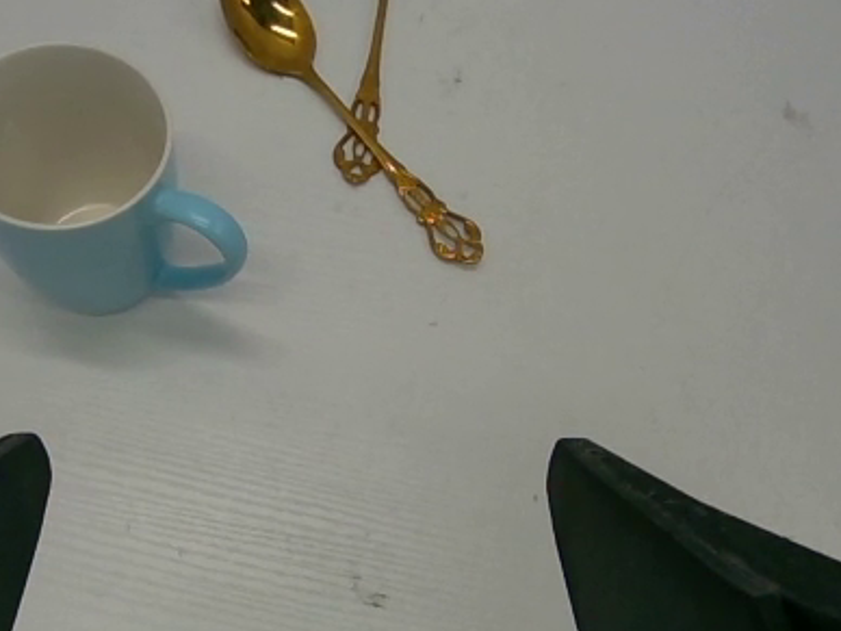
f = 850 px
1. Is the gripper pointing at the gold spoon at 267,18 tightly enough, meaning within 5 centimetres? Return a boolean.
False
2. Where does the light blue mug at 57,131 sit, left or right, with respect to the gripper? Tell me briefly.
The light blue mug at 57,131? left.
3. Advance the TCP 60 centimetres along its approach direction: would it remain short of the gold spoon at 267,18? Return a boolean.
False
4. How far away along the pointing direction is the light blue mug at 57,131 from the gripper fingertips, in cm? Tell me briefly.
Around 21.0 centimetres to go.
